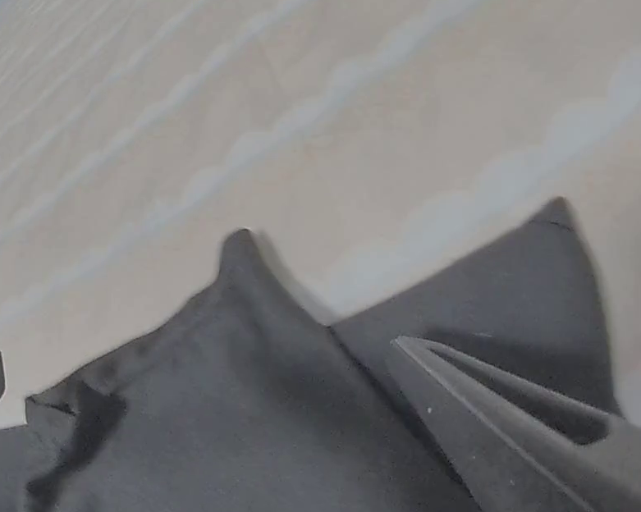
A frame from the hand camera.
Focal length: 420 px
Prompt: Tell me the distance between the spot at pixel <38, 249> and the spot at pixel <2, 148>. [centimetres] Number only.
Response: 19.2

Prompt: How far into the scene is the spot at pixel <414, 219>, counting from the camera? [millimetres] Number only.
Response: 148

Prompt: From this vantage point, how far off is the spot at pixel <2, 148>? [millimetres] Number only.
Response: 340

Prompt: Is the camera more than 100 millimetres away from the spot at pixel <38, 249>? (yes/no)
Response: Yes

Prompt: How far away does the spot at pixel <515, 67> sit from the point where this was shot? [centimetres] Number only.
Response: 14.5

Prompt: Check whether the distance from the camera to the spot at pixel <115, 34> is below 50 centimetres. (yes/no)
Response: Yes

